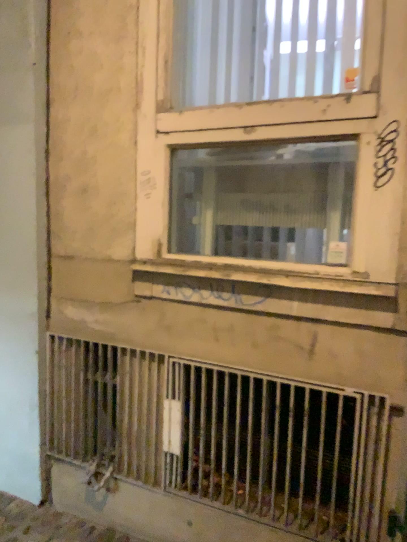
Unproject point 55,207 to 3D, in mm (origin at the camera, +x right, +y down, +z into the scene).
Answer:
(-690, -270, 2131)

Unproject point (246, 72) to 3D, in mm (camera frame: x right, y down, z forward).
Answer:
(183, -819, 1930)

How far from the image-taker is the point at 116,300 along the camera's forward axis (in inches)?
79.1

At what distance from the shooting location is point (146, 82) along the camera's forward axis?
1.83 m

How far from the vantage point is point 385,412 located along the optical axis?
5.06 feet

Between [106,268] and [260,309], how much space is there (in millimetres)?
738

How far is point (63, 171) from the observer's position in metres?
2.09

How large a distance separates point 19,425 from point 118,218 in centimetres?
125

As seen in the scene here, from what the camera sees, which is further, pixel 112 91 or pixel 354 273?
pixel 112 91

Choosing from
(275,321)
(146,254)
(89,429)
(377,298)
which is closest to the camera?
(377,298)

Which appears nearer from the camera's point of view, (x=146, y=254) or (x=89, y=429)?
(x=146, y=254)

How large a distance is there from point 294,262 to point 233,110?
60 centimetres

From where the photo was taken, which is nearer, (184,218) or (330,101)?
(330,101)

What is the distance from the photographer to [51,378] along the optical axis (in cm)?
222

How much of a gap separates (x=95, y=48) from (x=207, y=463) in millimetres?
1851

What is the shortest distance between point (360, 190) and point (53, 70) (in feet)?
4.82

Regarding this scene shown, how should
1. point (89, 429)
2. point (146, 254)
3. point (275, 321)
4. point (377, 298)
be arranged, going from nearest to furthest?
point (377, 298) → point (275, 321) → point (146, 254) → point (89, 429)

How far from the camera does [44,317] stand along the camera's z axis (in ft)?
7.25

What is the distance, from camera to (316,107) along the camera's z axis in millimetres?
1534

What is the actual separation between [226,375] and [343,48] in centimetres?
137

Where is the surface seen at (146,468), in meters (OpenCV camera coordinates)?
(-0.25, 0.89, 2.00)

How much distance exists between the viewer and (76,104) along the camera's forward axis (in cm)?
202

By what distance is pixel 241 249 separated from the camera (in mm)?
1899
